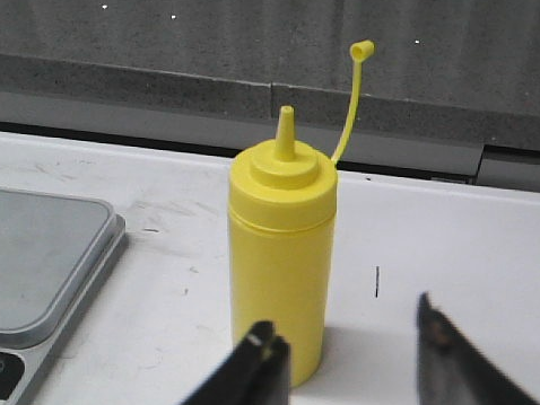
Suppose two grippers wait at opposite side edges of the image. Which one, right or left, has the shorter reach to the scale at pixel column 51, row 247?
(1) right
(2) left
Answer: (2)
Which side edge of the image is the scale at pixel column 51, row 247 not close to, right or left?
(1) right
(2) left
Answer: (1)
